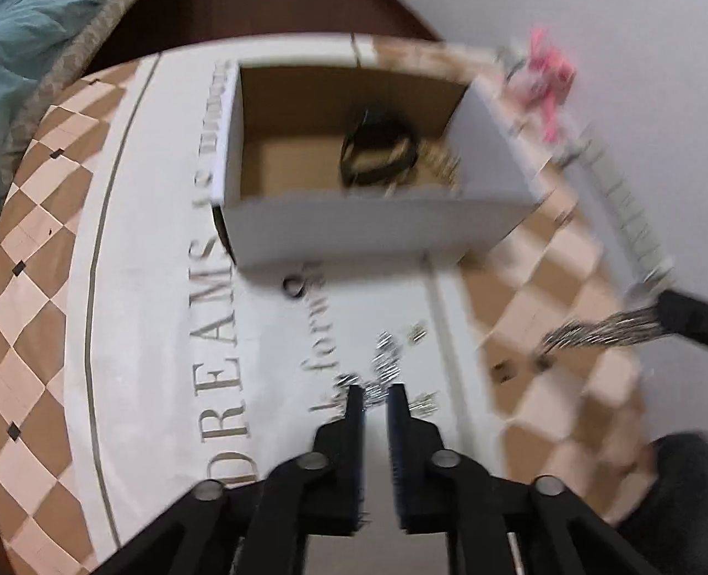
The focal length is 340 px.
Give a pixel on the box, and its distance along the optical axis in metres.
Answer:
(368,228), 0.177 metres

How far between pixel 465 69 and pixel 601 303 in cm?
31.8

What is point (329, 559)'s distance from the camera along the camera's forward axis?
0.142m

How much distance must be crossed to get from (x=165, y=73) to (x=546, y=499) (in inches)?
16.37

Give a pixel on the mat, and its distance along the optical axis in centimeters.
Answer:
(156,239), 19.4 centimeters

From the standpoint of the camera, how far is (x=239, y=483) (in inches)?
5.95

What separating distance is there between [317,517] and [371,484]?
11.7 cm

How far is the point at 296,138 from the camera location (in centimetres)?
24.2

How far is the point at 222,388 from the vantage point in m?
0.169

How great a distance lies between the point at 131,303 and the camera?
6.92 inches

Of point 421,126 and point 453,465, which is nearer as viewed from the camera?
point 453,465

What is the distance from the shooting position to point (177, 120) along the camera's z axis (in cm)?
23.5

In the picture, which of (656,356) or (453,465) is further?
(656,356)

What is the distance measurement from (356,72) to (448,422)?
0.770 feet

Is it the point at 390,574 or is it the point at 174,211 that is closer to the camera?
the point at 390,574

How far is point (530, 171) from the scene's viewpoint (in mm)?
181

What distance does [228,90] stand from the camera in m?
0.161

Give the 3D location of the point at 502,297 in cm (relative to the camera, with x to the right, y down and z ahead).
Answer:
(10.5, 0.6, 22.4)

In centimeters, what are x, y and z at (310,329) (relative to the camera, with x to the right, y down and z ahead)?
(-2.5, 2.4, 19.1)
